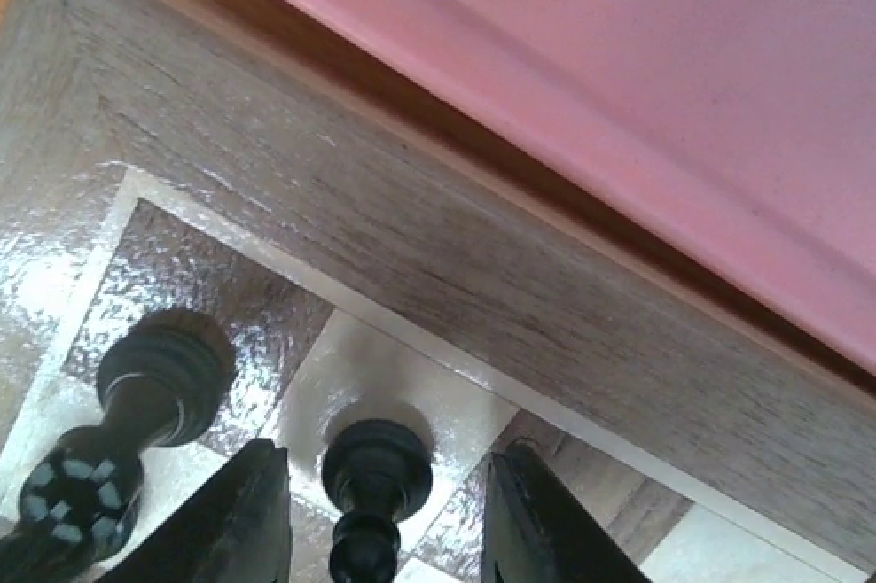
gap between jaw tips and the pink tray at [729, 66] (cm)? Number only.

7.7

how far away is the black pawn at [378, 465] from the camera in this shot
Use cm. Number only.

9.5

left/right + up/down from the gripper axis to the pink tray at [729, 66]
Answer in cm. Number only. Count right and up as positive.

[4.9, 5.0]

